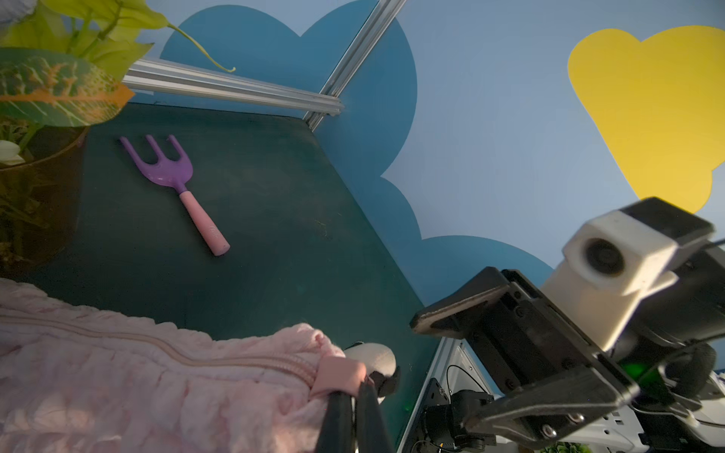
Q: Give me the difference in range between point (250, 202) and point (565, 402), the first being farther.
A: about 12.7 inches
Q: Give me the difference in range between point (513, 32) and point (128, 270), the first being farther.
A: about 7.6 inches
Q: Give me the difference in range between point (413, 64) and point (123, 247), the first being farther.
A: about 11.4 inches
